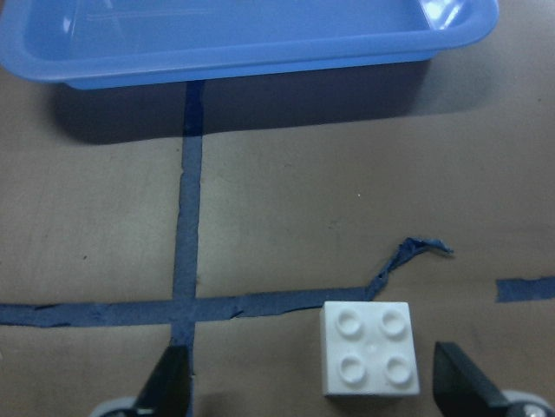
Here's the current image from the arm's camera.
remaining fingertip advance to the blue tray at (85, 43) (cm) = 10.3
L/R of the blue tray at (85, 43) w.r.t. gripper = left
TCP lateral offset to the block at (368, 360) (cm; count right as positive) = 2.1
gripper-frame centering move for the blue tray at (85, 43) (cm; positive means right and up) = (-13.1, 14.8)
